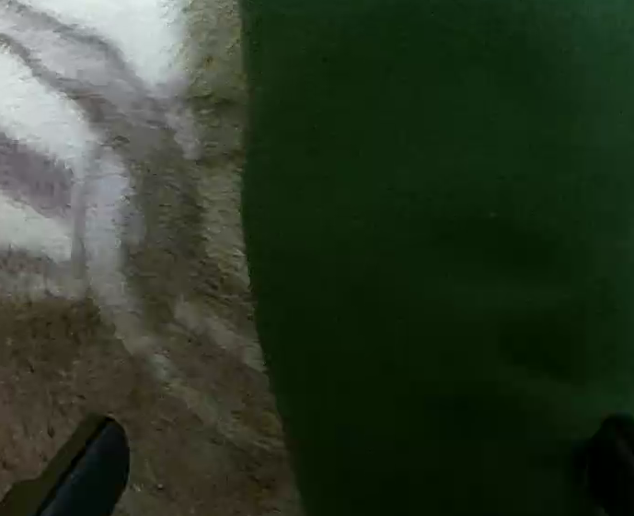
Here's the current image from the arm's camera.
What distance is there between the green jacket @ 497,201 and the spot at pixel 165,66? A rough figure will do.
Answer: 105 mm
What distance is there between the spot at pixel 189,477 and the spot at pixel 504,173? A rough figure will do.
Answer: 122 mm
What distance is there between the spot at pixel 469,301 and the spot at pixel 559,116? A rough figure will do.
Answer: 40 mm
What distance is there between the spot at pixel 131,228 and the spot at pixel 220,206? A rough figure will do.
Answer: 27 mm
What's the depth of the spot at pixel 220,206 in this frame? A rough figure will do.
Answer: 162 mm
